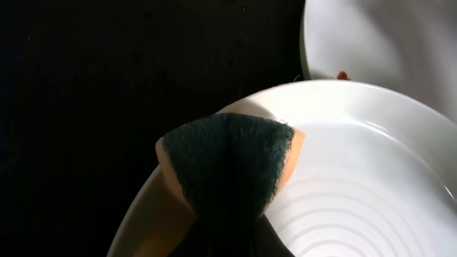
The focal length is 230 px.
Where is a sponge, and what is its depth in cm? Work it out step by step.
Position in the image: (227, 155)
Endpoints: (181, 126), (274, 195)
Size in pixels = sqrt((274 - 181)^2 + (195 - 126)^2) = 116 px
True size ≈ 4.0 cm
Distance from the camera = focal length * true size / size in pixels = 230 * 4.0 / 116 = 7.9 cm
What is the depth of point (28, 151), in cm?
8.7
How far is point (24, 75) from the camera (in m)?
0.091
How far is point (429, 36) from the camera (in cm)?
18.0
